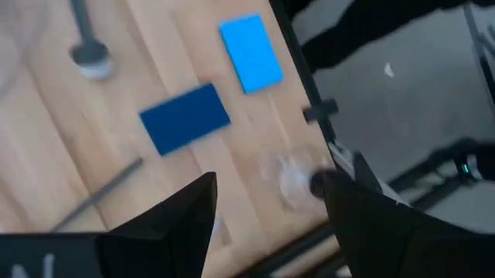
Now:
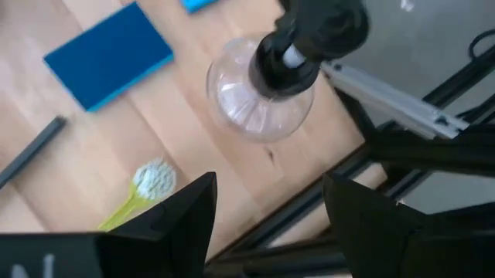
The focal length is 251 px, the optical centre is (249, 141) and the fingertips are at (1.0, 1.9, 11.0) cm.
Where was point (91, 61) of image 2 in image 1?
[172, 121]
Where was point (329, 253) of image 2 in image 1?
out of view
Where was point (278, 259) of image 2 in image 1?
out of view
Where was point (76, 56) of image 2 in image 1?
[162, 116]
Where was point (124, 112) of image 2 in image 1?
[185, 159]
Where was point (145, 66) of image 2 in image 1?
[208, 130]
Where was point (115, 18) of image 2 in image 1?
[195, 94]
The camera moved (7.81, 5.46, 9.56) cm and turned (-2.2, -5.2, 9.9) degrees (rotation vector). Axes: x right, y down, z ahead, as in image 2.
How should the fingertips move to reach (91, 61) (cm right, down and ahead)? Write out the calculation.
Same point in image 1: (172, 121)
Lens distortion: small
Corrected for the turn = (172, 121) rotated by (2.2, 5.2, -9.9) degrees = (193, 123)
Disparity in x = 193 - 91 = 102 px
Pixels from centre = 193 - 249 = -56 px
Depth = (focal length · move right - pixels from centre · move ahead) / disparity = (251 · 7.81 - (-56) · 9.56) / 102 = (1960.31 - (-535.36)) / 102 = 2495.67 / 102 = 24.5 cm
Right of the camera ≈ -15.6 cm
Down from the camera ≈ -7.9 cm
From the fingertips = (right, down, depth) - fingertips = (-15.6, -7.9, 24.5) - (1.0, 1.9, 11.0) = (-16.6, -9.8, 13.5) cm
Between the fingers? no
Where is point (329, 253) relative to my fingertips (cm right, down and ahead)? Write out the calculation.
Same point in image 1: out of view, so can't triangulate
Estimated depth ≈ 17.3 cm
Right of the camera = (x - centre x) · depth / focal length = (329 - 249) · 17.3 / 251 = 5.5 cm
Down from the camera = (y - centre y) · depth / focal length = (253 - 141) · 17.3 / 251 = 7.7 cm
From the fingertips = (right, down, depth) - fingertips = (5.5, 7.7, 17.3) - (1.0, 1.9, 11.0) = (4.5, 5.8, 6.3) cm
Between the fingers? no
